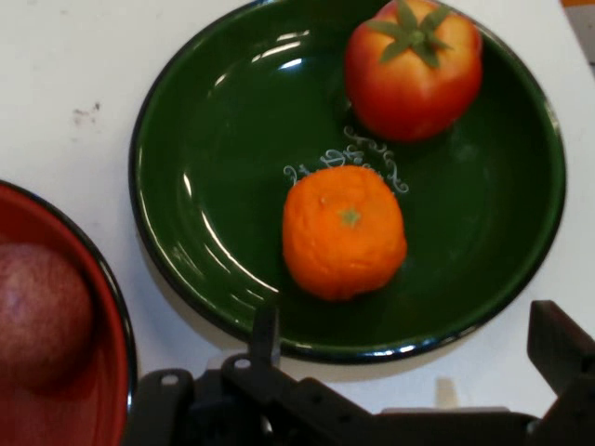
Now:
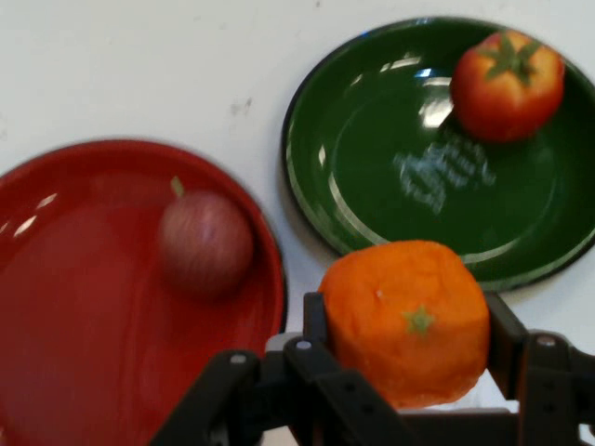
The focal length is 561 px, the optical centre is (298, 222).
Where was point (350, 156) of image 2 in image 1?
[225, 174]
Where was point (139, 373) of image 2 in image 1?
out of view
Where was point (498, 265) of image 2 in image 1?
[421, 304]
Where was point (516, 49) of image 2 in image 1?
[418, 20]
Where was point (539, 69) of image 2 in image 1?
[449, 43]
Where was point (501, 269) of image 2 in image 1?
[425, 311]
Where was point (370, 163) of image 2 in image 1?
[251, 182]
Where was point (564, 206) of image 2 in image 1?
[497, 217]
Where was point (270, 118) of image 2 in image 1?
[118, 131]
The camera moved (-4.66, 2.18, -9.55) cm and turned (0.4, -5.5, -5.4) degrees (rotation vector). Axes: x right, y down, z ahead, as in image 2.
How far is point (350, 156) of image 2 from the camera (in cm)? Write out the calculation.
Match in image 1: (225, 174)
Lens distortion: small
With the camera's turn undone = (225, 174) rotated by (-0.4, 5.5, 5.4) degrees = (284, 174)
Disparity in x = 284 - 350 = -66 px
Pixels from centre = 284 - 298 = -14 px
Depth = (focal length * move right - pixels from centre * move ahead) / disparity = (561 * (-4.66) - (-14) * (-9.55)) / (-66) = (-2614.26 - 133.7) / (-66) = -2747.96 / (-66) = 41.6 cm
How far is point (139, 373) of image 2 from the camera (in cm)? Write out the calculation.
Match in image 1: out of view, so can't triangulate
Estimated depth: about 36.1 cm
